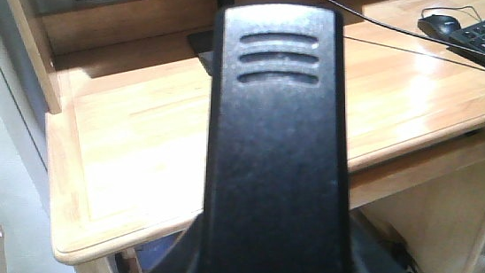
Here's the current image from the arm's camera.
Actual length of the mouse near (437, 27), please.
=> About 8.5 cm.
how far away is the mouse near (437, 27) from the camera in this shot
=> 87.5 cm.
